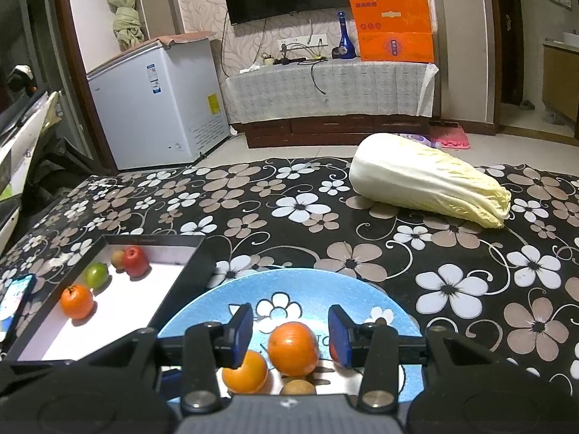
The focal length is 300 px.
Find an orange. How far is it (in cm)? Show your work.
Pixel: (291, 348)
Endpoints: (267, 351), (318, 349)
Size in the image = √((318 − 267)² + (351 − 349)²) = 51 px
Actual size ≈ 3.5 cm
Distance from the camera = focal length × actual size ÷ size in the image = 300 × 3.5 ÷ 51 = 20.6 cm
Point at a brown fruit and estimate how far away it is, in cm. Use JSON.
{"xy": [298, 387], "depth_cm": 17.8}
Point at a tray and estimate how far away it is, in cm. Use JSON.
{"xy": [187, 281], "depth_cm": 27.4}
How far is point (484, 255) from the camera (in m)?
0.272
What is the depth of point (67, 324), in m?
0.282
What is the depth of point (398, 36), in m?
1.244
